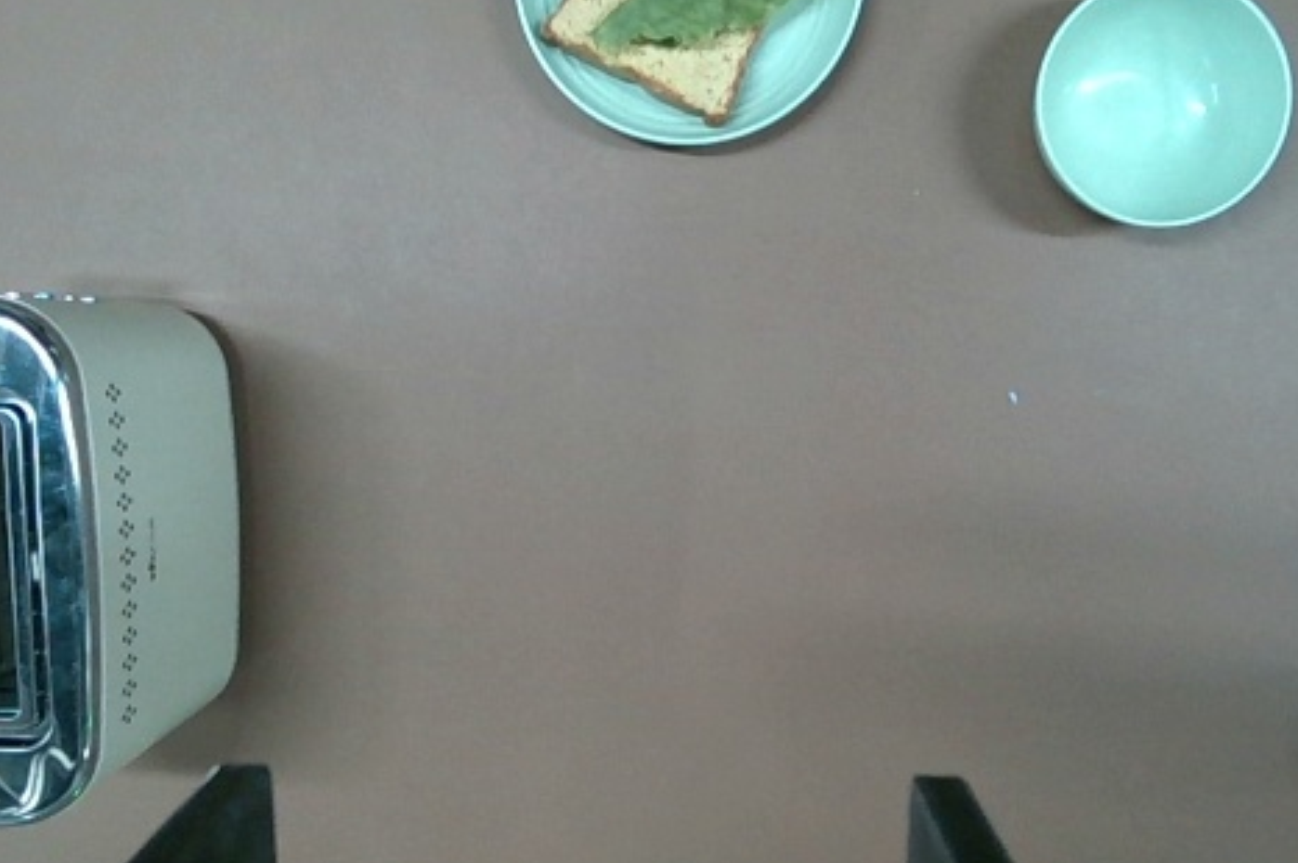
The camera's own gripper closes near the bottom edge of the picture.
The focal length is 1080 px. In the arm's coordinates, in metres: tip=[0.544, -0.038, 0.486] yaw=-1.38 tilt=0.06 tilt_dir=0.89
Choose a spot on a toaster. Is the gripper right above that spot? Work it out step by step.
Toaster: at (54, 430)
Spot straight below the gripper: (678, 496)
Offset right in the image ≈ -0.275 m
Offset up in the image ≈ 0.054 m
Image right, in the arm's axes = (cos(yaw), sin(yaw)) = (cos(-1.38), sin(-1.38)) = (0.190, -0.982)
Image up, in the arm's axes = (-sin(yaw), cos(yaw)) = (0.982, 0.190)
Move = offset right × image right + offset up × image up = -0.275 × (0.190, -0.982) + 0.054 × (0.982, 0.190) = (0.001, 0.280) m
Goal = tip + move = (0.544, -0.038) + (0.001, 0.280) = (0.545, 0.242) m
Distance to move = √(0.001² + 0.280²) = 0.280 m
Lined up (within 0.02 m)? 0.280 ≥ 0.02, so no
